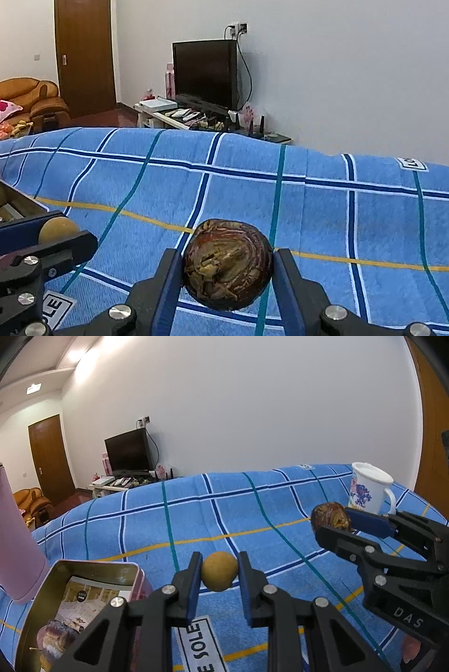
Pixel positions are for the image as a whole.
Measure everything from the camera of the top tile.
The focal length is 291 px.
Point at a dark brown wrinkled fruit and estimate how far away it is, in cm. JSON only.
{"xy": [227, 270], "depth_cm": 10.8}
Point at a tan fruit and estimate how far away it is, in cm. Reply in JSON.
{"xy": [55, 228], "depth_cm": 14.6}
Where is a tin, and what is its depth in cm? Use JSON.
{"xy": [8, 200], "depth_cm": 29.0}
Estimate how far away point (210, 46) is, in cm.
171.7
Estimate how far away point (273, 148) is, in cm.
31.9
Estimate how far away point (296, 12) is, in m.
1.279
